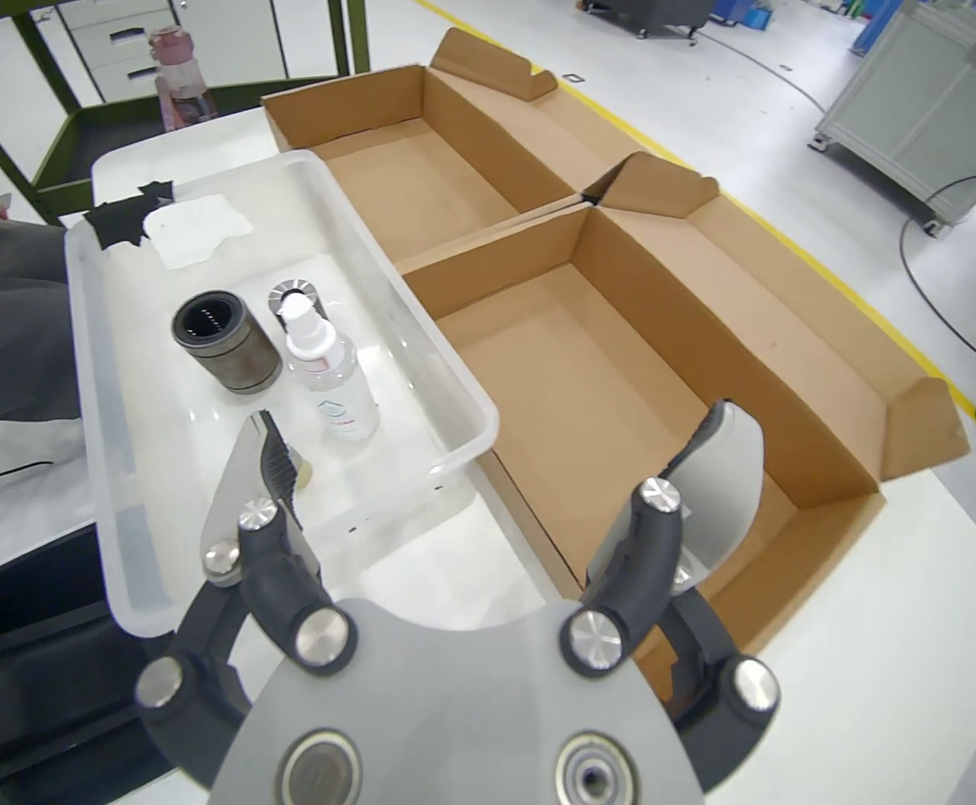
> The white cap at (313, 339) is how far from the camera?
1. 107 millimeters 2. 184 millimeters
2. 184 millimeters
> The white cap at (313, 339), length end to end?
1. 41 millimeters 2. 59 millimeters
1. 41 millimeters
